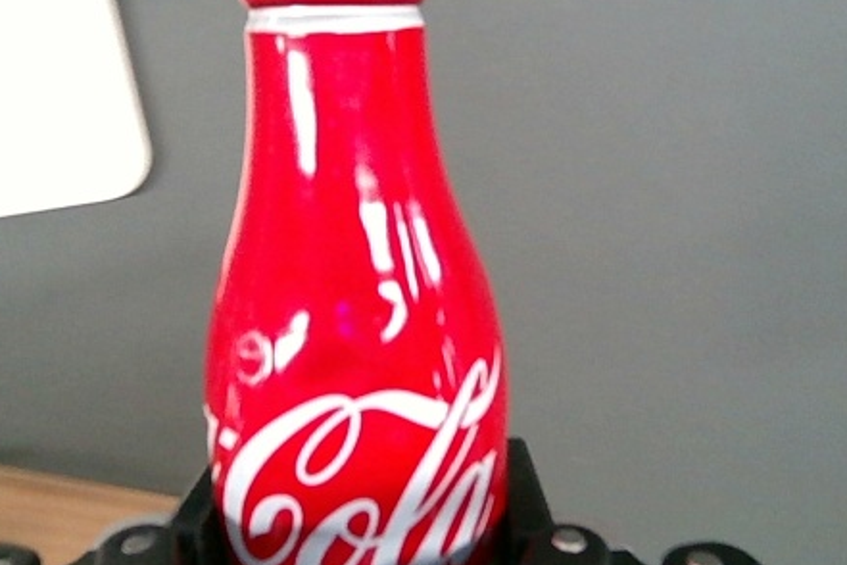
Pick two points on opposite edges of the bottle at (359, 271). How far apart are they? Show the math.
Physical size ≈ 4.2 cm
Endpoints: (221, 271), (483, 271)
Size in the image = 483 − 221 = 262 px
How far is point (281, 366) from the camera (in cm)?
10.8
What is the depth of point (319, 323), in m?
0.106
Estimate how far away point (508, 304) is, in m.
0.579
